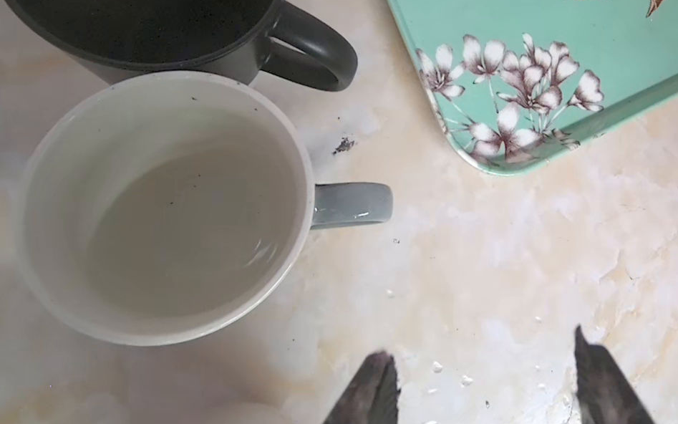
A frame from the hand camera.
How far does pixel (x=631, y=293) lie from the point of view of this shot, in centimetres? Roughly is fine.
Pixel (x=631, y=293) sits about 30 centimetres away.

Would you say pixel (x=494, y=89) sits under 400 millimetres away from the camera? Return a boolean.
true

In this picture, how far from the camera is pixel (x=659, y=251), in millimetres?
Around 303 millimetres.

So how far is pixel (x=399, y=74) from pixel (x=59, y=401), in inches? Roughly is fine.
Straight line: 8 inches.

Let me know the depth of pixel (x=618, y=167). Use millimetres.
305 millimetres from the camera.

